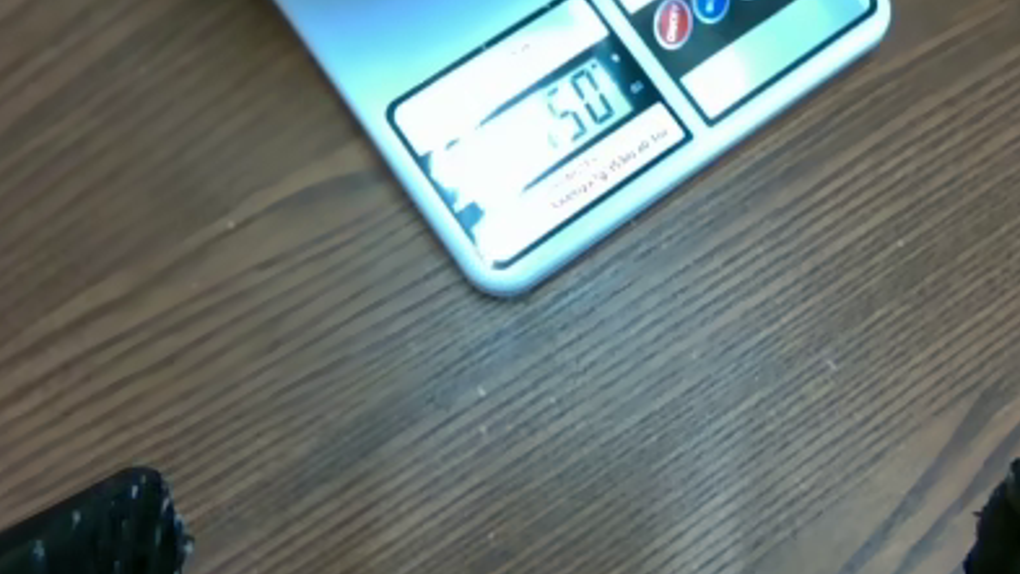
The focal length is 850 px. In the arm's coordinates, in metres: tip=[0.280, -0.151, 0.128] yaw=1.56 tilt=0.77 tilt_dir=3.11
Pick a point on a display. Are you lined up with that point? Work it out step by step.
Display: at (567, 118)
Spot straight below the gripper: (573, 504)
Error right in the image ≈ -0.004 m
Error up in the image ≈ 0.104 m
Image right, in the arm's axes = (cos(yaw), sin(yaw)) = (cos(1.56), sin(1.56)) = (0.011, 1.000)
Image up, in the arm's axes = (-sin(yaw), cos(yaw)) = (-1.000, 0.011)
Move = error right × image right + error up × image up = -0.004 × (0.011, 1.000) + 0.104 × (-1.000, 0.011) = (-0.104, -0.003) m
New position = tip + move = (0.280, -0.151) + (-0.104, -0.003) = (0.176, -0.154) m
Distance to move = √((-0.104)² + (-0.003)²) = 0.104 m
Lined up (within 0.02 m)? 0.104 ≥ 0.02, so no
